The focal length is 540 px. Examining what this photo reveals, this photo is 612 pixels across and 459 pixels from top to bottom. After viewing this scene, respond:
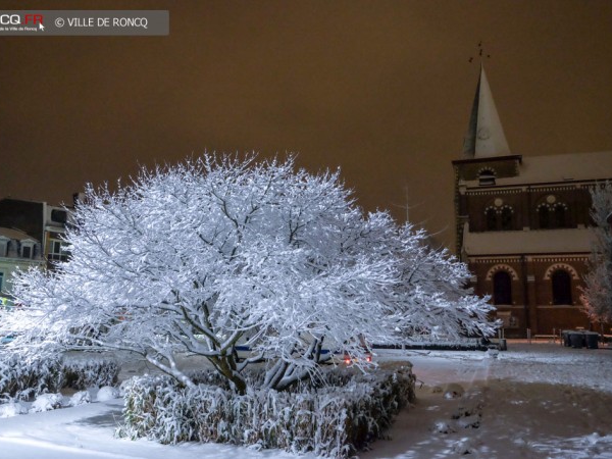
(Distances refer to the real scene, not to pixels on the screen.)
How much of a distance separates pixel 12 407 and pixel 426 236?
423 inches

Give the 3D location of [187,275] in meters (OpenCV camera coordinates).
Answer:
(-2.00, 0.78, 9.07)

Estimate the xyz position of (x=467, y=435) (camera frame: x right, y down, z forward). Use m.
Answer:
(3.01, 3.84, 10.18)

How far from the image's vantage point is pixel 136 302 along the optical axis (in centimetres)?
913

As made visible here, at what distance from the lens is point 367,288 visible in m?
8.86

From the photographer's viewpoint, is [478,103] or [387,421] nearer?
[387,421]

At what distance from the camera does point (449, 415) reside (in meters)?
11.9

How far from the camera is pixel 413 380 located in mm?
14162

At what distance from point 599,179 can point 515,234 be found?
29.6 feet

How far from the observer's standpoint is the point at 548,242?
46095mm

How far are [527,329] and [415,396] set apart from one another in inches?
1242

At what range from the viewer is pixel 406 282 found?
42.6 feet

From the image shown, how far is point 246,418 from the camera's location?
902cm

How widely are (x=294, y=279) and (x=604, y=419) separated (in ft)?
24.7

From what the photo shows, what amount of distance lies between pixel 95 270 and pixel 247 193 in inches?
119

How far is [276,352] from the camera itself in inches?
380

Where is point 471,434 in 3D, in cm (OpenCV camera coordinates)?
(311, 384, 1025)

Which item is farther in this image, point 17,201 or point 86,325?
point 17,201

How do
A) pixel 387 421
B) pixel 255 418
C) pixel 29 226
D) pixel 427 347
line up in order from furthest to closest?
pixel 29 226 > pixel 427 347 > pixel 387 421 > pixel 255 418

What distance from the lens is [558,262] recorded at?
43810 millimetres

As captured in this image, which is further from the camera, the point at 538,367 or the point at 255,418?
the point at 538,367

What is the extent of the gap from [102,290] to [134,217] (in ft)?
4.65

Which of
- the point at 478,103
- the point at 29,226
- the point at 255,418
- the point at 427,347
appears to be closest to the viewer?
the point at 255,418
